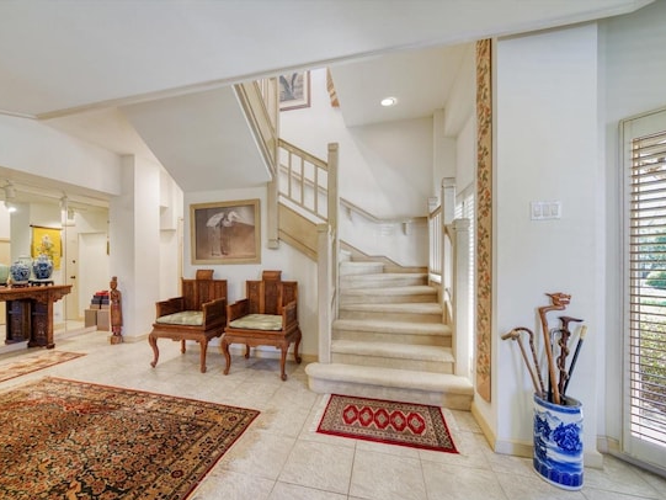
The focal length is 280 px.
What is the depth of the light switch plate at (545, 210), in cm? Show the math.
Edges: (530, 210), (561, 210)
True size ≈ 19.2 cm
Apparent size = 561 - 530 = 31 px
Distance from the camera = focal length × true size / apparent size = 280 × 19.2 / 31 = 173.4 cm
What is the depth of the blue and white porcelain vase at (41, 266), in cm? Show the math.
Edges: (43, 254), (43, 281)
True size ≈ 40.2 cm
Apparent size = 281 - 254 = 27 px
Distance from the camera = focal length × true size / apparent size = 280 × 40.2 / 27 = 416.9 cm
